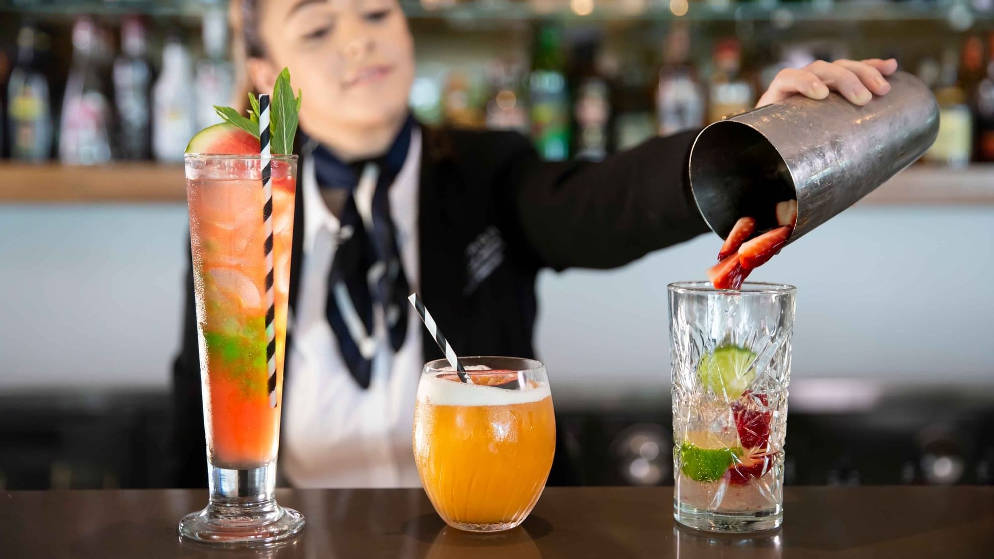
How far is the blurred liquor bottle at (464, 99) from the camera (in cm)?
228.9
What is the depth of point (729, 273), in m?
0.79
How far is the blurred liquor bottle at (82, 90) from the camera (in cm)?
217.2
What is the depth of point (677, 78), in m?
2.25
